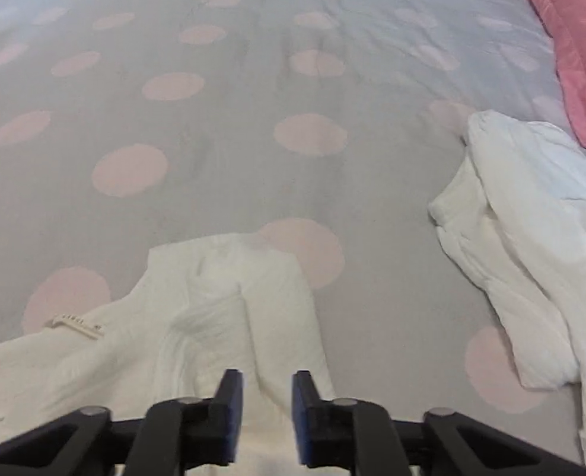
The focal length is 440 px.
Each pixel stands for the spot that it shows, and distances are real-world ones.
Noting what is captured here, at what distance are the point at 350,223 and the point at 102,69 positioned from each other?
1.307ft

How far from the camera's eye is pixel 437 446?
0.248ft

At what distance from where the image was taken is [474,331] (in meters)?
0.308

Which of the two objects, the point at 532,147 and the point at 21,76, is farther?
the point at 21,76

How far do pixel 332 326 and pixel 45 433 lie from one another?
0.819 ft

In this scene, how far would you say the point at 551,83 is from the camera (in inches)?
22.85

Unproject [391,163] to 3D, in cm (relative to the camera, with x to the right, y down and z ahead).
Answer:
(9.5, -7.3, 42.0)

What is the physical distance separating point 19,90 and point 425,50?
0.572 m

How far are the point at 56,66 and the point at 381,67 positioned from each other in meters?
0.450

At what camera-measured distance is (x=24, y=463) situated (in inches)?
2.46

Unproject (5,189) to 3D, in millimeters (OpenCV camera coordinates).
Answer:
(-286, -54, 377)

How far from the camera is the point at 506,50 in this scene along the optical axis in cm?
63.3

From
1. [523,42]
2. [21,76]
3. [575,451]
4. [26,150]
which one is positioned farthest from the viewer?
[523,42]

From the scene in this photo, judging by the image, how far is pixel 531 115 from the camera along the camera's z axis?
50.8 cm

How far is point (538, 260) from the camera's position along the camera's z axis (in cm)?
32.7

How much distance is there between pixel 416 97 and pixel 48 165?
0.418 m

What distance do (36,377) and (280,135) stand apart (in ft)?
1.031

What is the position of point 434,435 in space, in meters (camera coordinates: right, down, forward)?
(0.029, 0.038, 0.078)

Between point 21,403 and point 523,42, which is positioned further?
point 523,42

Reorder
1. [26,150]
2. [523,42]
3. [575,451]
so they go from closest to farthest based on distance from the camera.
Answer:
[575,451] → [26,150] → [523,42]

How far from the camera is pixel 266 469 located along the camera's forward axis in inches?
9.01

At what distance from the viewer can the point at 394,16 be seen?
664 mm
